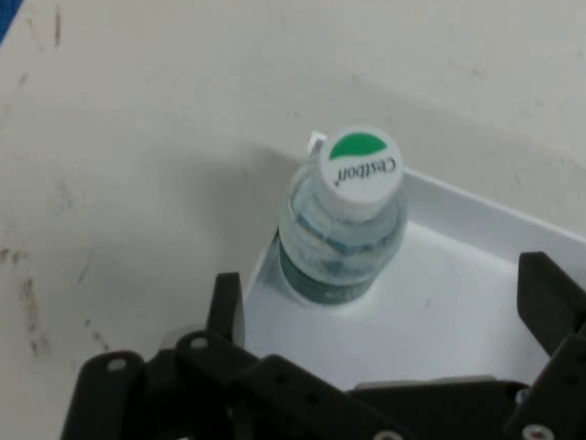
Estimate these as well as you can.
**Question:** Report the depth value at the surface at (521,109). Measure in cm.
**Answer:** Estimated at 43.0 cm.

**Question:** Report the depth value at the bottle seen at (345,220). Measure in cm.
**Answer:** Estimated at 22.9 cm.

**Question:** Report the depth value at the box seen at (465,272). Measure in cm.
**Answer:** Estimated at 39.8 cm.

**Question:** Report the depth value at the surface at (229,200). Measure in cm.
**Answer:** Estimated at 40.6 cm.

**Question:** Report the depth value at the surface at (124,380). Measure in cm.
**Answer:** Estimated at 11.9 cm.

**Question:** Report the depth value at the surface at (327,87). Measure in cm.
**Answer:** Estimated at 43.0 cm.

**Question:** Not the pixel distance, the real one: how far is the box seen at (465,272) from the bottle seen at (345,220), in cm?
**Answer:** Close to 19.3 cm.

